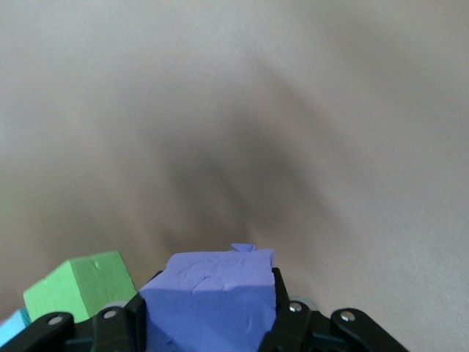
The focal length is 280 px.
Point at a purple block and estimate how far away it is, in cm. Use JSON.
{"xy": [210, 302], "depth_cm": 11.4}
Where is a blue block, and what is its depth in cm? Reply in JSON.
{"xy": [13, 325], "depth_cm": 24.3}
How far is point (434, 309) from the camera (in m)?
0.197
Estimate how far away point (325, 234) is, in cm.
22.8
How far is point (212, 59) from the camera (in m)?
0.288
